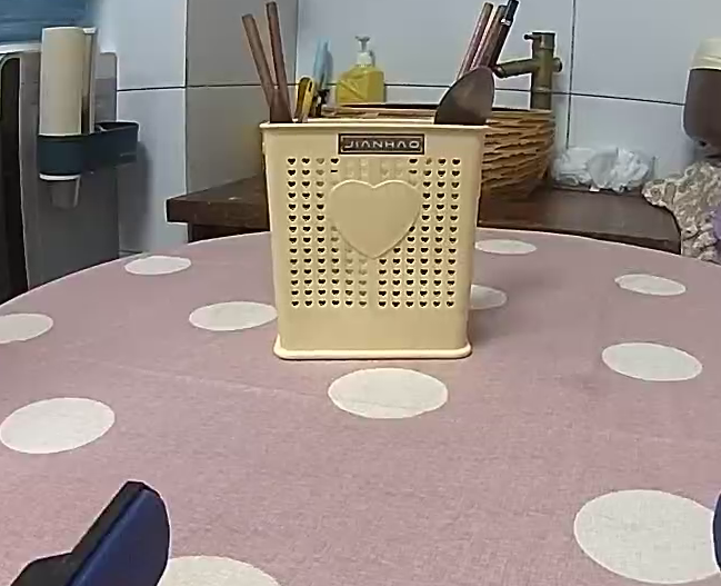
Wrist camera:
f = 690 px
pixel <368, 55> range from camera (inches) = 52.3
pixel <338, 57> camera range (inches) = 54.9
pixel <568, 256> depth (inches) = 28.6
shallower of pixel <157, 284> and pixel <687, 379> = pixel <687, 379>
pixel <633, 313> observed depth (inches) = 21.3
range to pixel <591, 366> (inches) = 17.2
